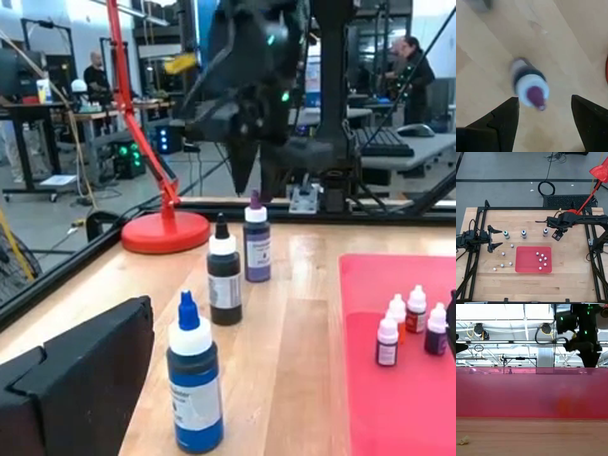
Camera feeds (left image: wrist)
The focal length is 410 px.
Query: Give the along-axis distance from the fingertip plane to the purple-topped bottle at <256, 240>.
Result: 392 millimetres.
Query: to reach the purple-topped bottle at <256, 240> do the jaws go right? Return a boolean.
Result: False
